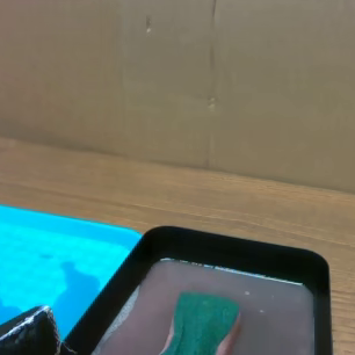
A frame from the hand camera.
(1) Out of the cardboard wall at (332, 86) and the point at (88, 136), which is closer in?
Solution: The cardboard wall at (332, 86), by the look of it.
(2) How far does the point at (317, 330) lie from the point of view of this shot?
Solution: It's 307 millimeters away.
(3) Give me the range from the camera to the point at (129, 287).
Solution: Approximately 357 millimeters.
(4) the depth at the point at (275, 328)?
Solution: 318 millimeters.
(5) From the camera's viewpoint, is the point at (18, 131) closer in than the point at (253, 123)? Reply YES or NO.
Solution: NO.
